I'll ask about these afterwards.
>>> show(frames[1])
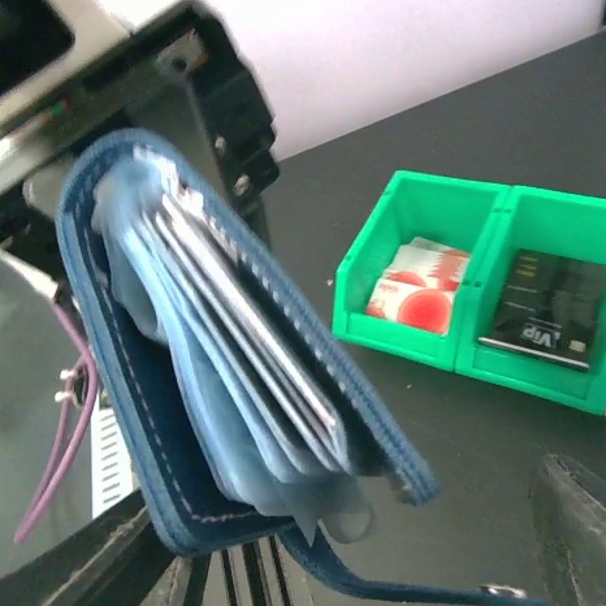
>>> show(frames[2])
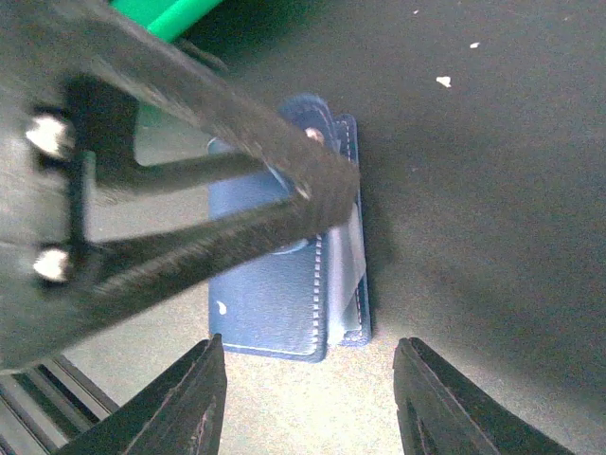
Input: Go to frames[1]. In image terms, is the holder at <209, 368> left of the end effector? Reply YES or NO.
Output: YES
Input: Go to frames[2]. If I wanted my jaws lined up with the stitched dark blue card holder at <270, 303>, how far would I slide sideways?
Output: 0.5 in left
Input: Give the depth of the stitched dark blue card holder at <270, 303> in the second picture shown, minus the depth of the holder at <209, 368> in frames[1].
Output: 2.1 in
